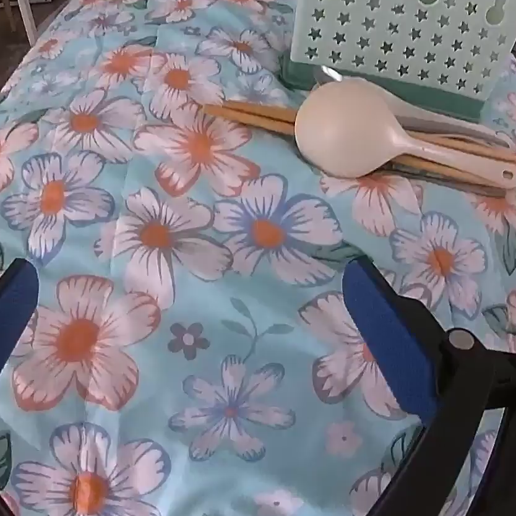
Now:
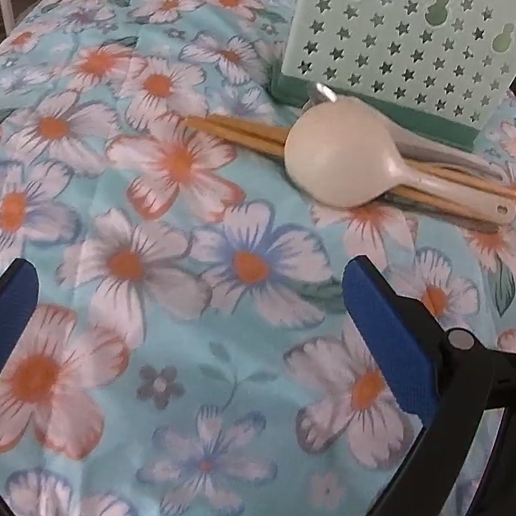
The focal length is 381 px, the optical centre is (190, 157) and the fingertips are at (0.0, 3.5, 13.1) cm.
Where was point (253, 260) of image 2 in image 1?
[269, 227]
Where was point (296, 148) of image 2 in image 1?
[304, 126]
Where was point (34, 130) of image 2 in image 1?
[68, 126]
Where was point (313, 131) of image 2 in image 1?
[319, 110]
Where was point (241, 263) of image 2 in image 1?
[259, 230]
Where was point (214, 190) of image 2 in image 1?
[232, 167]
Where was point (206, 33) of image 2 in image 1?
[219, 28]
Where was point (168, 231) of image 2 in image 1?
[193, 205]
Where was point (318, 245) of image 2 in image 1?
[329, 212]
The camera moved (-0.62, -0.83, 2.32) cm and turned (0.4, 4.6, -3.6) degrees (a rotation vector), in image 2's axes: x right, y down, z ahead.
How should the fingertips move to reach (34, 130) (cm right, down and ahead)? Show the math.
Match in image 1: (68, 126)
Lens distortion: small
Corrected for the turn = (68, 126) rotated by (-0.4, -4.6, 3.6) degrees = (36, 119)
Parallax in y = 119 - 130 = -11 px
Pixels from centre = 119 - 157 = -38 px
Depth = (focal length * move down - pixels from centre * move ahead) / parallax = (381 * (-0.83) - (-38) * 2.32) / (-11) = (-316.23 - (-88.16)) / (-11) = -228.07 / (-11) = 20.7 cm
Right of the camera ≈ -9.0 cm
Down from the camera ≈ -1.6 cm
From the fingertips = (right, down, depth) - fingertips = (-9.0, -1.6, 20.7) - (0.0, 3.5, 13.1) = (-9.0, -5.1, 7.6) cm
Between the fingers? no
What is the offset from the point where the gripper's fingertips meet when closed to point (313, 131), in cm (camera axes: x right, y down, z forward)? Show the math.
Match in image 1: (319, 110)
Lens distortion: too large to triangulate
Estimated depth ≈ 19.6 cm
Right of the camera ≈ 6.6 cm
Down from the camera ≈ -1.4 cm
From the fingertips = (right, down, depth) - fingertips = (6.6, -1.4, 19.6) - (0.0, 3.5, 13.1) = (6.6, -4.9, 6.5) cm
Between the fingers? no
